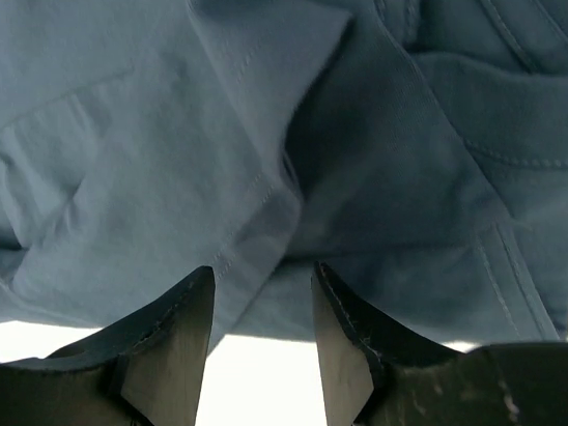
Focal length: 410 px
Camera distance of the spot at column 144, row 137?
15 centimetres.

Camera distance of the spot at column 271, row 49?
12 centimetres.

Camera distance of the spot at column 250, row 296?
17 centimetres.

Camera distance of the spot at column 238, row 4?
11 centimetres.

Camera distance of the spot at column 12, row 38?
16 centimetres.

